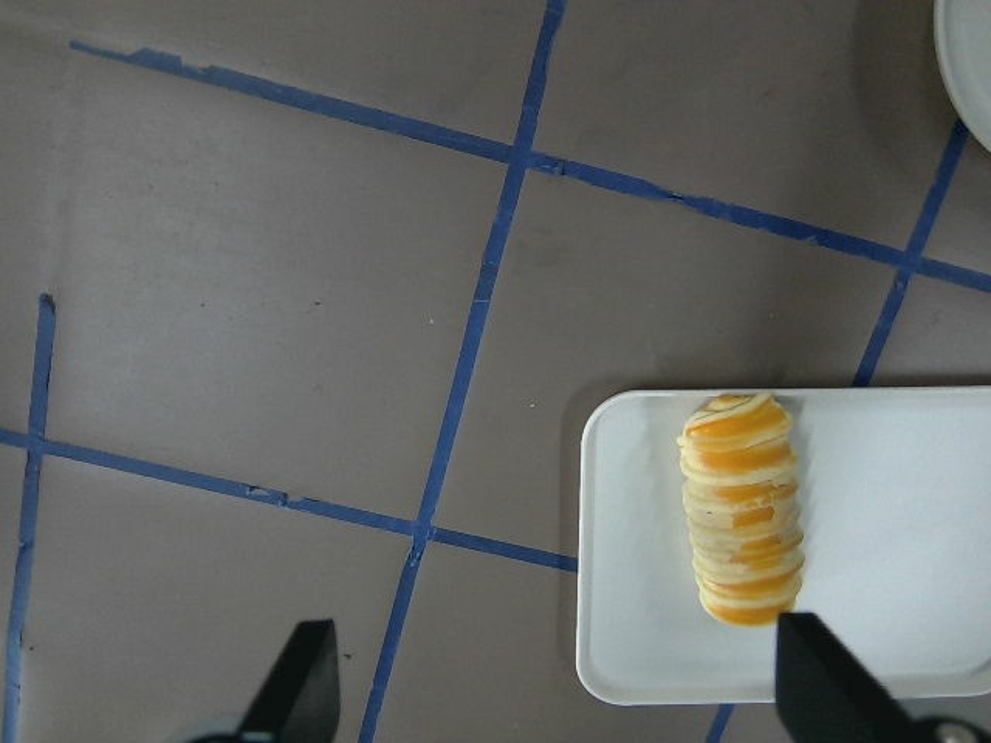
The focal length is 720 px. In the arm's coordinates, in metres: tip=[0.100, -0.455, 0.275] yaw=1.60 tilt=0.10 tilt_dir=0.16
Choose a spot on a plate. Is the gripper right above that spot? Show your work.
Plate: at (892, 460)
Going straight down, the gripper lands at: (513, 372)
Error right in the image ≈ 0.234 m
Error up in the image ≈ -0.063 m
Image right, in the arm's axes = (cos(yaw), sin(yaw)) = (cos(1.60), sin(1.60)) = (-0.029, 1.000)
Image up, in the arm's axes = (-sin(yaw), cos(yaw)) = (-1.000, -0.029)
Move = error right × image right + error up × image up = 0.234 × (-0.029, 1.000) + (-0.063) × (-1.000, -0.029) = (0.056, 0.236) m
New position = tip + move = (0.100, -0.455) + (0.056, 0.236) = (0.156, -0.219) m
Length of the move = √(0.056² + 0.236²) = 0.243 m
Lined up (within 0.02 m)? 0.243 ≥ 0.02, so no
